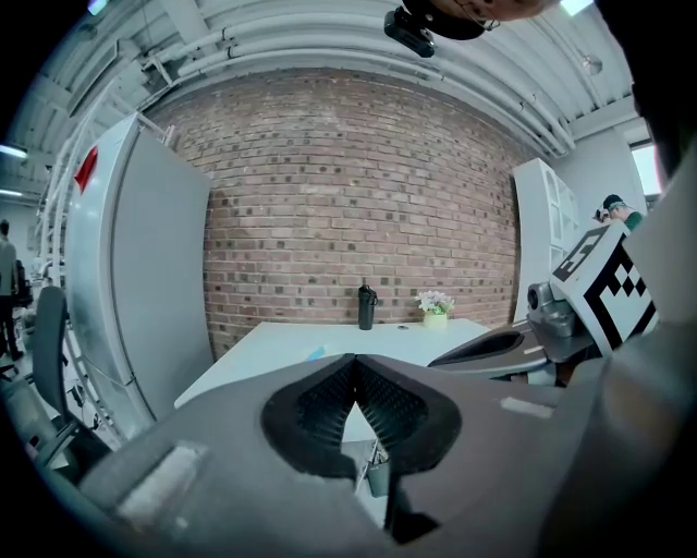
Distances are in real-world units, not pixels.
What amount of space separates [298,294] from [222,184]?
749 mm

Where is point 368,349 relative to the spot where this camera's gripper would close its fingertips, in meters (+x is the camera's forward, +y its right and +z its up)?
(0.469, 0.057, -0.221)

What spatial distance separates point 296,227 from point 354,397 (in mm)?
793

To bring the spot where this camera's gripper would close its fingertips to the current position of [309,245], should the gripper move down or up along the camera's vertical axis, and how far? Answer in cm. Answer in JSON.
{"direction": "up", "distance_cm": 20.2}

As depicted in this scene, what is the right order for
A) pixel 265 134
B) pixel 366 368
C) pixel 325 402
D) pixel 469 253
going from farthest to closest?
pixel 469 253 > pixel 265 134 > pixel 366 368 > pixel 325 402

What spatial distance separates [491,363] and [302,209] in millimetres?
853

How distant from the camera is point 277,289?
2.559 ft

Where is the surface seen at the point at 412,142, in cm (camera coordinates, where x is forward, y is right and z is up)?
(79.8, 37.0, 81.2)

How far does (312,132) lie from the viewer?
0.728 metres

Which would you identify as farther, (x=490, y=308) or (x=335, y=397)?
(x=490, y=308)

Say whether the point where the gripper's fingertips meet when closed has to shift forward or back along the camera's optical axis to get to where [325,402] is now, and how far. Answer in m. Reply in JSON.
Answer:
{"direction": "back", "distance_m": 0.044}

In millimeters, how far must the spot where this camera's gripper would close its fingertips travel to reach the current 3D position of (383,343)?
569

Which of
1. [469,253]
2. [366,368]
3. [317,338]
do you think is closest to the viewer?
[366,368]

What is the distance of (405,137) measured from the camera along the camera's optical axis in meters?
0.791

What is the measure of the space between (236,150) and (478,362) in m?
1.227

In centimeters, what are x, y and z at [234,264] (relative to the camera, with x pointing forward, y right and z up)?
(74.2, -60.0, 6.0)

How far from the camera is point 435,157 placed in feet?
2.698

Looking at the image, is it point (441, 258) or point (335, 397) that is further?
point (441, 258)

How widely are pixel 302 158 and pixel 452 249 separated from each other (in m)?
0.986

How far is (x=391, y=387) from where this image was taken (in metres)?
0.066

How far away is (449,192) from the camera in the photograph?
850 millimetres

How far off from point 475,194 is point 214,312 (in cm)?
176.0

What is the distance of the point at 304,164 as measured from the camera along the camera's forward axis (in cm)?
74.2

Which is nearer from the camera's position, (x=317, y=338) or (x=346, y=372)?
(x=346, y=372)

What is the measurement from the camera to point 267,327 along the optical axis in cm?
69.8

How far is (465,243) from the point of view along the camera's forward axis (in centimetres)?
88.8

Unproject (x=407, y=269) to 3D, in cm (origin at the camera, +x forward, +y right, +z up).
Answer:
(85.4, 30.5, 3.3)
